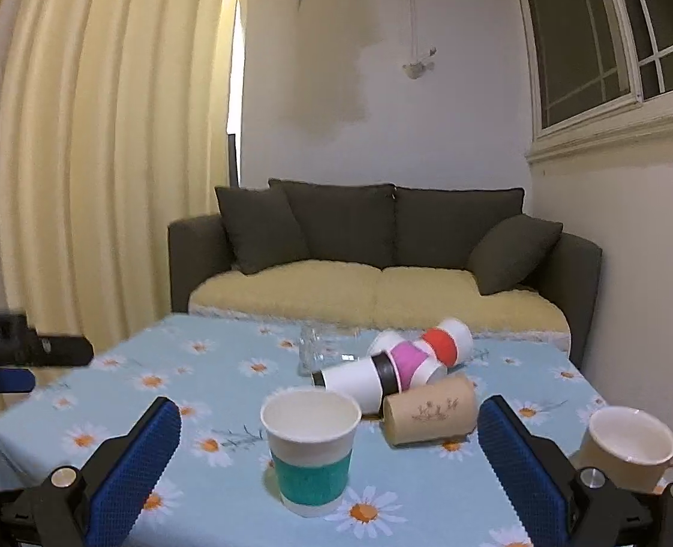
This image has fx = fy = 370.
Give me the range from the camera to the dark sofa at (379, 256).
The dark sofa at (379, 256) appears at a camera distance of 148.6 cm.
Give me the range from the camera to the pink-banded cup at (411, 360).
The pink-banded cup at (411, 360) appears at a camera distance of 43.7 cm.
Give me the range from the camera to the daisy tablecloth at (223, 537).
The daisy tablecloth at (223, 537) appears at a camera distance of 21.9 cm.
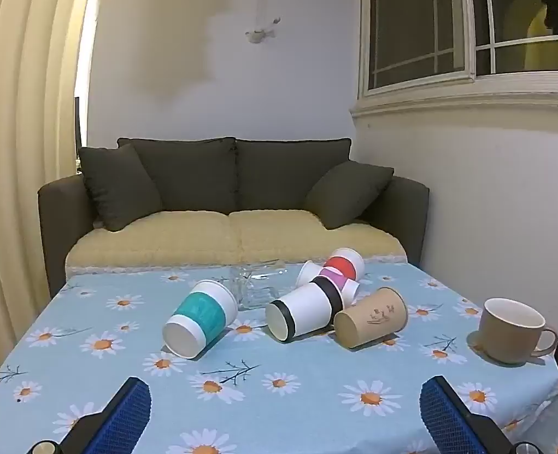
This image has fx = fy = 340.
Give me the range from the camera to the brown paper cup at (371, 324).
The brown paper cup at (371, 324) appears at a camera distance of 40.9 cm.
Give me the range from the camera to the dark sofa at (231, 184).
The dark sofa at (231, 184) appears at a camera distance of 151.5 cm.
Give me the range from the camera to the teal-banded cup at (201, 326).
The teal-banded cup at (201, 326) appears at a camera distance of 38.0 cm.
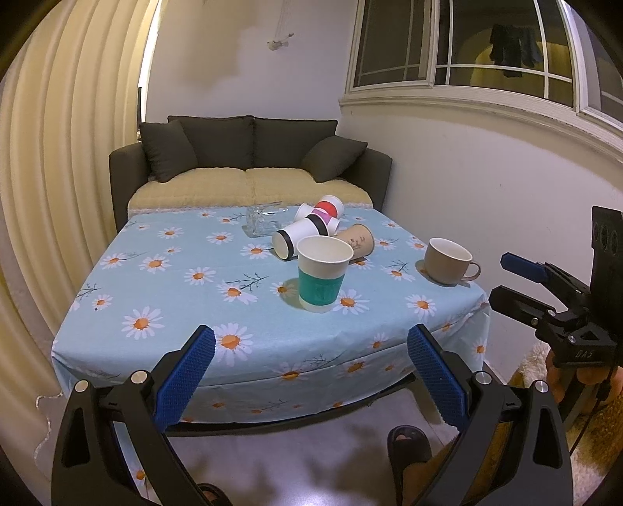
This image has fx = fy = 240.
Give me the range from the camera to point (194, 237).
Point (194, 237) appears at a camera distance of 48.1 cm.
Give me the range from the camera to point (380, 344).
Point (380, 344) appears at a camera distance of 33.1 cm.
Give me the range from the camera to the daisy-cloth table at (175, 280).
The daisy-cloth table at (175, 280) appears at a camera distance of 34.7 cm.
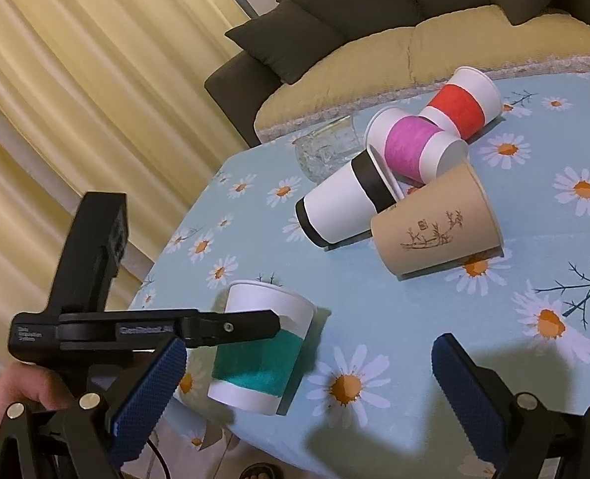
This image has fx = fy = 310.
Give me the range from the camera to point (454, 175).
Point (454, 175) appears at a camera distance of 18.4 cm.
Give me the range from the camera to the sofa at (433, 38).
The sofa at (433, 38) appears at a camera distance of 66.8 cm.
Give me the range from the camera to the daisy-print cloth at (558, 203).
The daisy-print cloth at (558, 203) appears at a camera distance of 18.1 cm.
